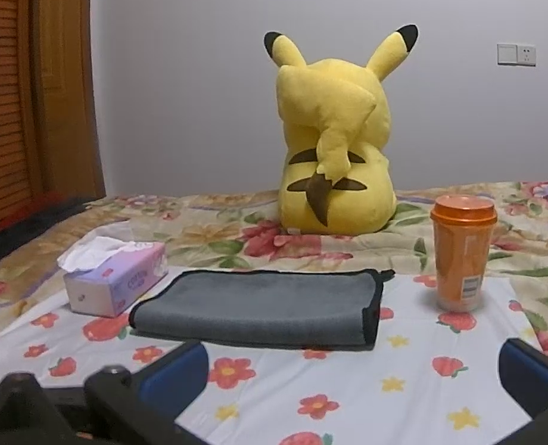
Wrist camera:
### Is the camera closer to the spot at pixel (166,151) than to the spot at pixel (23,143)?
Nope

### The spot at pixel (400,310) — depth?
About 524 millimeters

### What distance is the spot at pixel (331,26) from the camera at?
About 1701 millimeters

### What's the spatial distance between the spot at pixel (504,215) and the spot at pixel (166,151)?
About 1595 millimeters

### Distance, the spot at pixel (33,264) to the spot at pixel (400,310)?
About 692 millimeters

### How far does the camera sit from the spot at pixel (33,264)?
About 783 millimeters

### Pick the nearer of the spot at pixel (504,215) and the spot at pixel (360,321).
The spot at pixel (360,321)

